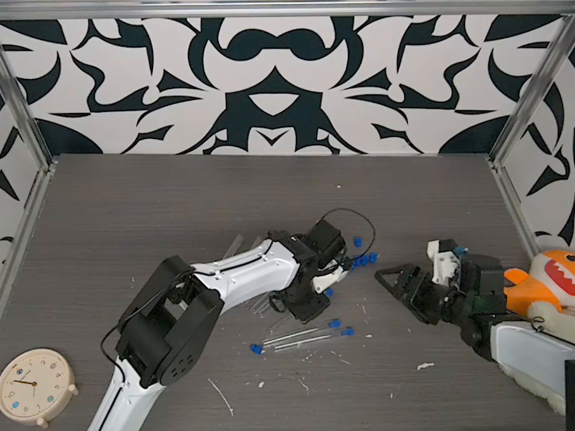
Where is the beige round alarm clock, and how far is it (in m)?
(36, 385), 0.838 m
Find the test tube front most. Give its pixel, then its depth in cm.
(348, 332), 93.0 cm
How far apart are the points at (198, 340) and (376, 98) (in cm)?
82.7
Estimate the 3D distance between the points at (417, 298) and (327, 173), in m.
0.525
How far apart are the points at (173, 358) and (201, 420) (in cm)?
35.8
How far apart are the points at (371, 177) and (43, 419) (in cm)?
91.1
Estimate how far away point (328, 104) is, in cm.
117.8
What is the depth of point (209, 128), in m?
1.219
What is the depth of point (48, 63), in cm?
107.6
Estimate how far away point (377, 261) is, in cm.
104.5
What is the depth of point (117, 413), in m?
0.592
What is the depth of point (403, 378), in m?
0.875
